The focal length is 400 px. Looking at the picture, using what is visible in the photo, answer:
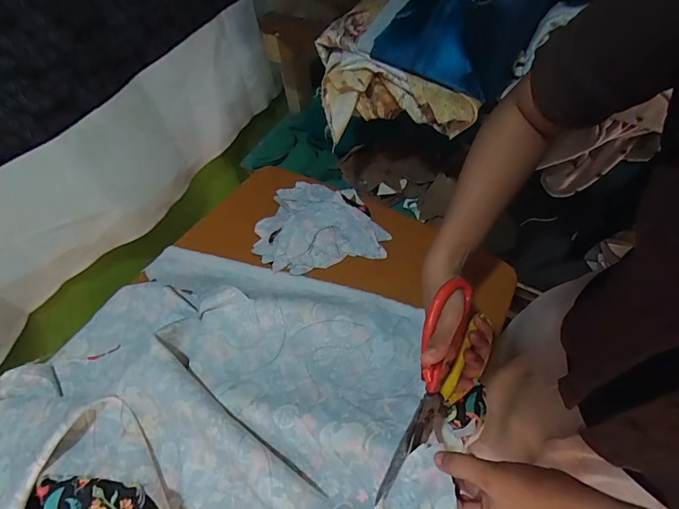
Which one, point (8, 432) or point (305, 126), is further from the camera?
point (305, 126)

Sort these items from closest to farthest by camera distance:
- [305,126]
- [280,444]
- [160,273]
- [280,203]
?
[280,444]
[160,273]
[280,203]
[305,126]

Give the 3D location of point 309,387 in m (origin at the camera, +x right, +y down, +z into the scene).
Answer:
(-0.033, 0.150, 0.455)

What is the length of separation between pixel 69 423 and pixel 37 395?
98 mm

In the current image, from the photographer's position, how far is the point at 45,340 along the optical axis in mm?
715

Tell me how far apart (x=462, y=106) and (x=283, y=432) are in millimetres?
438

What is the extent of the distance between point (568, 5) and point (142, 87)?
60.1cm

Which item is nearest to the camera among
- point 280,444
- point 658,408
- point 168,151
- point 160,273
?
point 658,408

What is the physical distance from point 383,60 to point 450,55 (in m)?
0.085

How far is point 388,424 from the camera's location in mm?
399

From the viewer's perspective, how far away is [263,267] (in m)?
0.590

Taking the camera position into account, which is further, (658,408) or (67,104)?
(67,104)

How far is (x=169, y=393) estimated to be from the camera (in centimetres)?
43.0

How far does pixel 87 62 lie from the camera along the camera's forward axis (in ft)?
1.826

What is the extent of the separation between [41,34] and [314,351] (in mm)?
516

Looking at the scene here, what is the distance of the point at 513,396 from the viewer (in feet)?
1.650

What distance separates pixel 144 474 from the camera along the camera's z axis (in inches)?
16.55

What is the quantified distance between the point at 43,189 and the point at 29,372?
26.1cm

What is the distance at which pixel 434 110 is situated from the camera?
1.705 ft

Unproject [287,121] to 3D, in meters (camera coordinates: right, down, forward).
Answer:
(-0.118, -0.304, 0.918)

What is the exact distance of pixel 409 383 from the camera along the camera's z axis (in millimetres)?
451

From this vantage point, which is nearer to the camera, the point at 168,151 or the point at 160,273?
the point at 160,273

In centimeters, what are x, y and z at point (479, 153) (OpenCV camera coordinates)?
(13.8, -9.9, 39.7)
